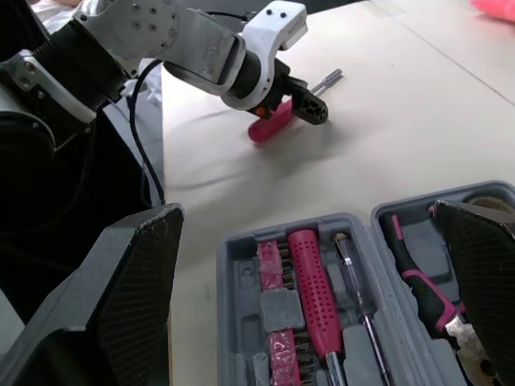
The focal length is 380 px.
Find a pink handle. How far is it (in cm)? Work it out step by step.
Position in the image: (321, 322)
Opposite edges: (301, 296), (330, 289)
Size in the image = √((330 − 301)² + (296 − 289)²) = 30 px
True size ≈ 2.1 cm
Distance from the camera = focal length × true size ÷ size in the image = 380 × 2.1 ÷ 30 = 26.6 cm
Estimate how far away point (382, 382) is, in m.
0.219
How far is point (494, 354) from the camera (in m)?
0.077
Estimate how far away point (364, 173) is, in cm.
36.6
